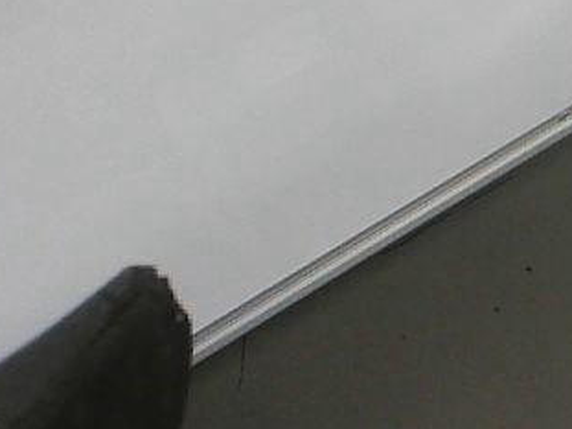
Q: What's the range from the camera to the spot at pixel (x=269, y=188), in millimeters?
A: The camera is 447 millimeters from the spot at pixel (x=269, y=188).
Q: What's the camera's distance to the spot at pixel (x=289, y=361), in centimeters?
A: About 116.0 centimeters from the camera.
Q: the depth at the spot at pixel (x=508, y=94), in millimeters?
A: Around 471 millimeters.
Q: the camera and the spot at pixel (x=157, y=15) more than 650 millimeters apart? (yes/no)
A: No
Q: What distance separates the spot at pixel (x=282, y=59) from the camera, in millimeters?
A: Close to 408 millimeters.
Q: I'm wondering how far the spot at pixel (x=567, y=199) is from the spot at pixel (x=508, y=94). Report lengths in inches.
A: They're about 29.4 inches apart.
